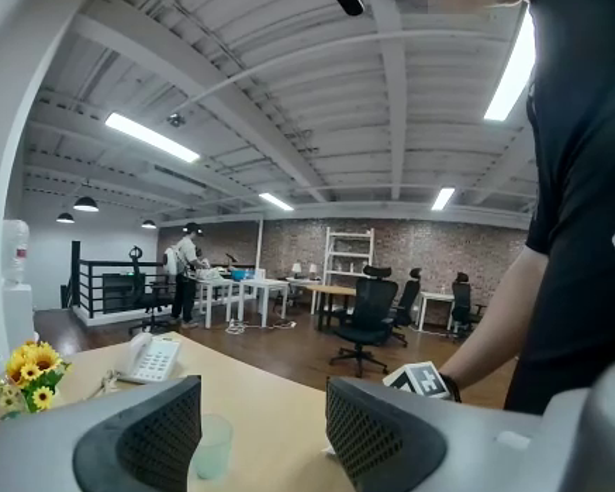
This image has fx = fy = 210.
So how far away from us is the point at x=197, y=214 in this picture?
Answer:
The point at x=197, y=214 has a depth from the camera of 577.3 cm.
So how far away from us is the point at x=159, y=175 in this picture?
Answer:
The point at x=159, y=175 has a depth from the camera of 361.6 cm.
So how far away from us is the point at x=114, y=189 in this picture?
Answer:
The point at x=114, y=189 has a depth from the camera of 391.7 cm.
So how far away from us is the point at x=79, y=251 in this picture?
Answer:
The point at x=79, y=251 has a depth from the camera of 240.4 cm.
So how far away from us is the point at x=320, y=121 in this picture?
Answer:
The point at x=320, y=121 has a depth from the camera of 270.0 cm.
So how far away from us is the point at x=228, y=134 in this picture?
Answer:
The point at x=228, y=134 has a depth from the camera of 294.0 cm.
